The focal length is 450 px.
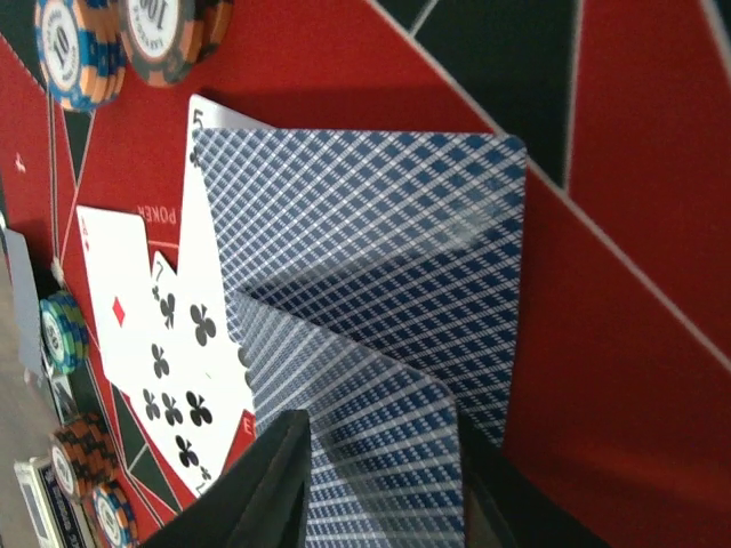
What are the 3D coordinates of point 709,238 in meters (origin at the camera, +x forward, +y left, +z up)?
(0.061, -0.048, 0.005)

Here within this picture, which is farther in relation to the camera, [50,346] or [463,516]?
[50,346]

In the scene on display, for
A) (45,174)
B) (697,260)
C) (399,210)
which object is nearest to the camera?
(697,260)

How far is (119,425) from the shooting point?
22.3 cm

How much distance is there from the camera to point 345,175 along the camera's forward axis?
0.09 metres

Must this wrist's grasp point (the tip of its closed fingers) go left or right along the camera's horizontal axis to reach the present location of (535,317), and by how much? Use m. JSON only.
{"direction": "right", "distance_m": 0.029}

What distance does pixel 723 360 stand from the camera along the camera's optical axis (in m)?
0.06

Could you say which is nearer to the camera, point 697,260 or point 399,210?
point 697,260

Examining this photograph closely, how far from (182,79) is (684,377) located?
0.13 m

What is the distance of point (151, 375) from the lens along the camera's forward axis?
181 millimetres

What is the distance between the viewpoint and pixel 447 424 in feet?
0.27

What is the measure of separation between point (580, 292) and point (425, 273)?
2.7cm

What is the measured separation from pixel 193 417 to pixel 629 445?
144mm

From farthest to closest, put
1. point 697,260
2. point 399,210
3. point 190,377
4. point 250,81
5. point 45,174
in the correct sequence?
point 45,174, point 190,377, point 250,81, point 399,210, point 697,260

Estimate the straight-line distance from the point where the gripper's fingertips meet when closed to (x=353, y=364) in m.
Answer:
0.01

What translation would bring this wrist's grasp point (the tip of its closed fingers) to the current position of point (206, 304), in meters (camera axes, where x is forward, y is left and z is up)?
(0.047, 0.052, 0.025)

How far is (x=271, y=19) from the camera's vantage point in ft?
0.34

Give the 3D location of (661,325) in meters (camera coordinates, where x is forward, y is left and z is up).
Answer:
(0.067, -0.045, -0.008)

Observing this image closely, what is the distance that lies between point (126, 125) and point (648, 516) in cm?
18.2

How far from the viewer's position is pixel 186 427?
170 mm

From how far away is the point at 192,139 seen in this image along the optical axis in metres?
0.13

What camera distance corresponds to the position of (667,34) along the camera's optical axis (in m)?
0.06

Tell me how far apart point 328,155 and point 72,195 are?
0.551 feet

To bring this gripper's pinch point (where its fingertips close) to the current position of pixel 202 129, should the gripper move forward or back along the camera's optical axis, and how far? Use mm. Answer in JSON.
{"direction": "forward", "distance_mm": 20}

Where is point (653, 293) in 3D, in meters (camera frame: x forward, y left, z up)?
(0.067, -0.044, -0.003)

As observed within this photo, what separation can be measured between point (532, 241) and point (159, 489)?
21.0 cm

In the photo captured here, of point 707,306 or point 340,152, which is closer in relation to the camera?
point 707,306
